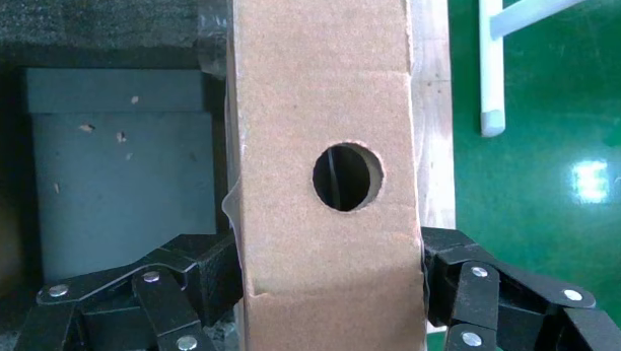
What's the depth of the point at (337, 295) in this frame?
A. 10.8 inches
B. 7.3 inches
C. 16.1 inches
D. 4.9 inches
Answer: D. 4.9 inches
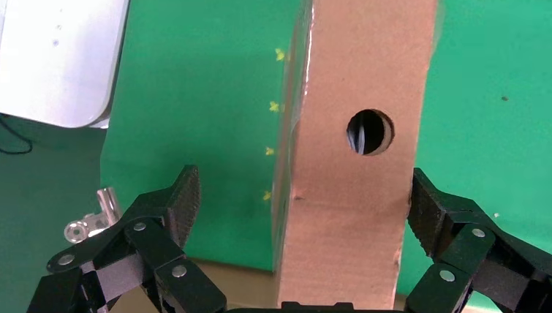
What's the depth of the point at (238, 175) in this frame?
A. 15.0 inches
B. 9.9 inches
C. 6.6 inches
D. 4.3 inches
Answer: A. 15.0 inches
